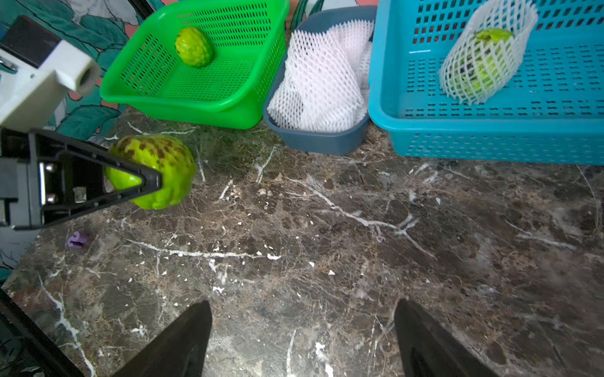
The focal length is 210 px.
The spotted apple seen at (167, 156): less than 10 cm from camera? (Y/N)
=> N.
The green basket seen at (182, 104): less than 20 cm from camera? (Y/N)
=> N.
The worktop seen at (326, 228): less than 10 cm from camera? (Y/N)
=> N.
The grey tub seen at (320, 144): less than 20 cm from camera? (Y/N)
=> N.
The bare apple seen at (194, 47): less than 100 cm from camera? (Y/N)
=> Y.
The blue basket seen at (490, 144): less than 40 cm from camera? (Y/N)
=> Y.
